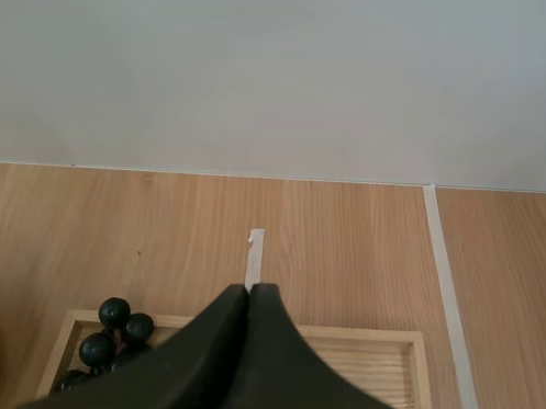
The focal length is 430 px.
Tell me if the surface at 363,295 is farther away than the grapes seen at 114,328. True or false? True
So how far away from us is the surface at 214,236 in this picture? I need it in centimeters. The camera is 38.4 cm from the surface at 214,236.
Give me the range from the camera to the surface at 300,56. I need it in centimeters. Estimated at 30.0 cm.
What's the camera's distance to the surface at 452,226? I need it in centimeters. Depth: 38.5 cm.
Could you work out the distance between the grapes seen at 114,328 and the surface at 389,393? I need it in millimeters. They're about 197 mm apart.
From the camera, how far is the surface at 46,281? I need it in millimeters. The camera is 362 mm from the surface at 46,281.
